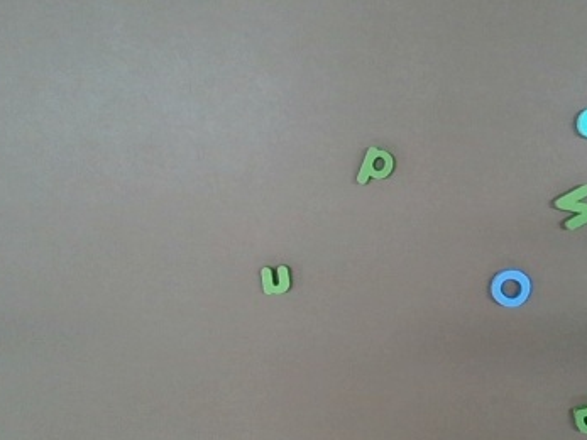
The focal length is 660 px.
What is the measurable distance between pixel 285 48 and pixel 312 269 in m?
0.186

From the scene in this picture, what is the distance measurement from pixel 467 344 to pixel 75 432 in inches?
14.74

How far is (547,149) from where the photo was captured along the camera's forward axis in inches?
21.21

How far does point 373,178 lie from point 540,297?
0.179m

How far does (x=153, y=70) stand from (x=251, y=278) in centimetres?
19.3

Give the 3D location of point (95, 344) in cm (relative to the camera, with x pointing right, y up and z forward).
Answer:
(-17.9, -11.4, 60.9)

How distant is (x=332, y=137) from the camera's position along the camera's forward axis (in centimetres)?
56.2

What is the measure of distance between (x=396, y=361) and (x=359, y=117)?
0.215m

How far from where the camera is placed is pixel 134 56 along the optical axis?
57.8cm

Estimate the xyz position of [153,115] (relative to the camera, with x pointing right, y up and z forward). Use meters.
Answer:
(-0.117, 0.086, 0.581)

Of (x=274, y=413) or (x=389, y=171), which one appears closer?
(x=389, y=171)

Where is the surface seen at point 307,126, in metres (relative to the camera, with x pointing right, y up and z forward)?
(0.013, 0.078, 0.564)

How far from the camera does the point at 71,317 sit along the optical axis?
60.9 cm

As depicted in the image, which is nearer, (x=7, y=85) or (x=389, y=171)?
(x=389, y=171)

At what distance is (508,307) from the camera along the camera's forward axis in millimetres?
554

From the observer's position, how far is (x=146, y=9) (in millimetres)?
573

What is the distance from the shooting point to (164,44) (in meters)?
0.573

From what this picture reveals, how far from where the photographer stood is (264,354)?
1.932ft

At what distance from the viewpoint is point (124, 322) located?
0.603 m

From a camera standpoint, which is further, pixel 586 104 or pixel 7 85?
pixel 7 85

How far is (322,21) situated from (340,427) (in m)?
0.353
